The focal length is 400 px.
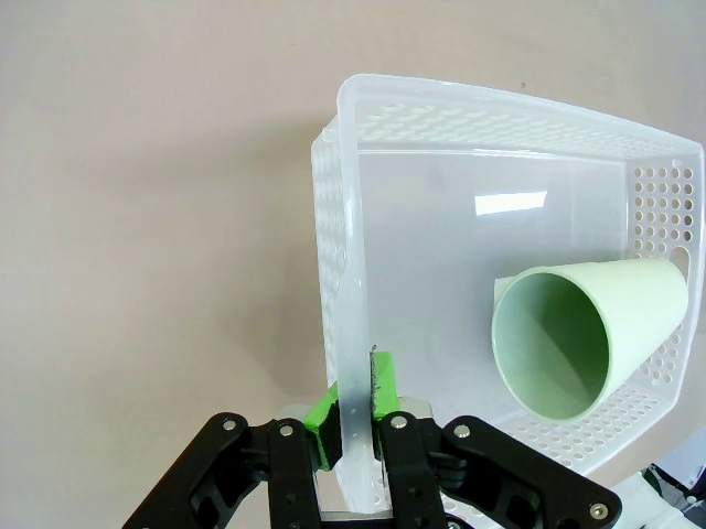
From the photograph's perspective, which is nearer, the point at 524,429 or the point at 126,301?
the point at 126,301

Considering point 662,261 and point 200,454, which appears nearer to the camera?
point 200,454

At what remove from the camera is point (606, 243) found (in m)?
0.275

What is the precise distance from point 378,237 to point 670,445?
0.496 m

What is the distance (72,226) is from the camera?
0.666 ft

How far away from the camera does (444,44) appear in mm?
224

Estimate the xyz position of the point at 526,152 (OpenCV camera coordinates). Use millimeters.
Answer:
(117, -79, 244)

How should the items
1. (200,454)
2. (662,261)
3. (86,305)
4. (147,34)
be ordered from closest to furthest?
(200,454)
(147,34)
(86,305)
(662,261)

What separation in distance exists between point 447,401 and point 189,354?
177 millimetres

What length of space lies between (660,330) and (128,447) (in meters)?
0.369

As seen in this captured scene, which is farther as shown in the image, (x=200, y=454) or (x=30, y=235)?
(x=30, y=235)

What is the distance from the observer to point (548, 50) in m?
0.238

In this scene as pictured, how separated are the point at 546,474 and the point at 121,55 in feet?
0.919

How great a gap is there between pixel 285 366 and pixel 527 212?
0.191 m

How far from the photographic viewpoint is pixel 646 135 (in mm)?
166

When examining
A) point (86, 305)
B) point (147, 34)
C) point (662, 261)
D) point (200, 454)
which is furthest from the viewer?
point (662, 261)

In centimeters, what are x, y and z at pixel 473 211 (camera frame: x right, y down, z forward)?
(7.7, -3.8, 24.4)

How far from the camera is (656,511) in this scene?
41.5cm

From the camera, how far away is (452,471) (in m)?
0.098

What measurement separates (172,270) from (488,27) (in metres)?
0.259

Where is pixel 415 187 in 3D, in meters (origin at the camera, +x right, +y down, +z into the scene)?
(0.038, -0.050, 0.239)

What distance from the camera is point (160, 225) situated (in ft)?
0.705

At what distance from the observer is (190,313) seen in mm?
228
